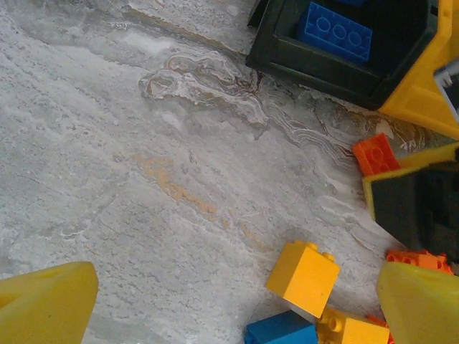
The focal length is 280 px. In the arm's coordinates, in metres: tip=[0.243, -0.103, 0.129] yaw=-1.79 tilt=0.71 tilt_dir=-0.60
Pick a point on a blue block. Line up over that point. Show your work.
Blue block: at (324, 29)
Going straight down, the gripper lands at: (188, 252)
Offset right in the picture ≈ 0.106 m
Offset up in the picture ≈ 0.183 m
Picture right, in the arm's axes = (cos(yaw), sin(yaw)) = (cos(-1.79), sin(-1.79)) = (-0.217, -0.976)
Picture up, in the arm's axes = (-sin(yaw), cos(yaw)) = (0.976, -0.217)
Move = offset right × picture right + offset up × picture up = 0.106 × (-0.217, -0.976) + 0.183 × (0.976, -0.217) = (0.156, -0.143) m
Target = tip + move = (0.243, -0.103) + (0.156, -0.143) = (0.399, -0.246) m
Length of the move = √(0.156² + (-0.143)²) = 0.212 m
Already lined up (within 0.02 m)? 0.212 ≥ 0.02, so no
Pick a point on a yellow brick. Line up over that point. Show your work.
Yellow brick: at (303, 276)
Going straight down, the gripper lands at: (188, 252)
Offset right in the picture ≈ 0.074 m
Offset up in the picture ≈ -0.015 m
Picture right, in the arm's axes = (cos(yaw), sin(yaw)) = (cos(-1.79), sin(-1.79)) = (-0.217, -0.976)
Picture up, in the arm's axes = (-sin(yaw), cos(yaw)) = (0.976, -0.217)
Move = offset right × picture right + offset up × picture up = 0.074 × (-0.217, -0.976) + (-0.015) × (0.976, -0.217) = (-0.031, -0.069) m
Target = tip + move = (0.243, -0.103) + (-0.031, -0.069) = (0.212, -0.172) m
Length of the move = √((-0.031)² + (-0.069)²) = 0.076 m
Already lined up (within 0.02 m)? 0.076 ≥ 0.02, so no
